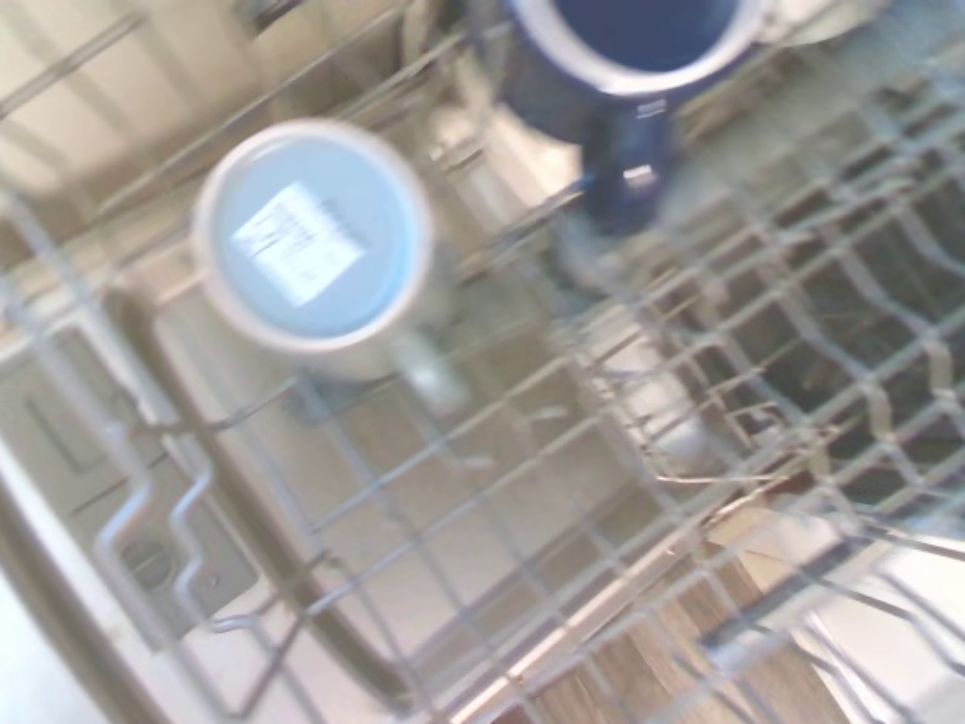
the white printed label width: 3.3 cm
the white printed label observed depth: 33.0 cm
